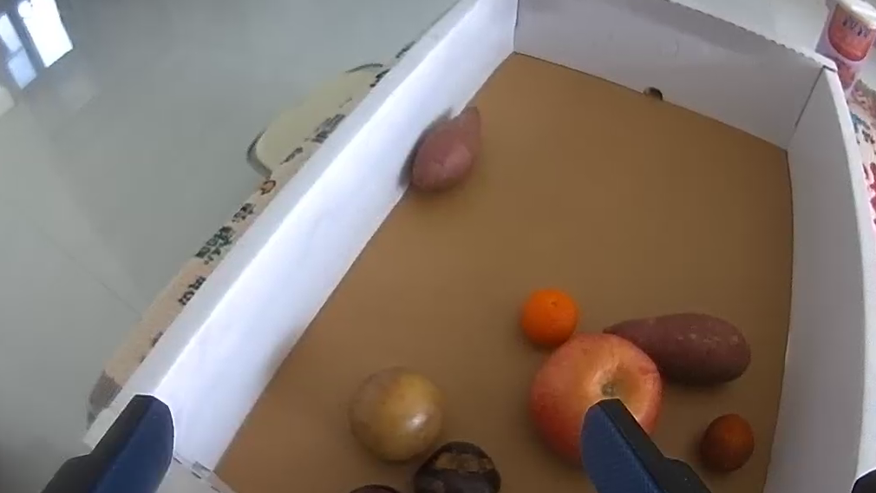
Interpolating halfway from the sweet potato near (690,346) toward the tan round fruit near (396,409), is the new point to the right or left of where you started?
left
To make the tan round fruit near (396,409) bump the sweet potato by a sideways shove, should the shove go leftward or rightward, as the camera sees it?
rightward
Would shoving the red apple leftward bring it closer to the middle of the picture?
yes
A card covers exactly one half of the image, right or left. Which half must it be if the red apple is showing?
left
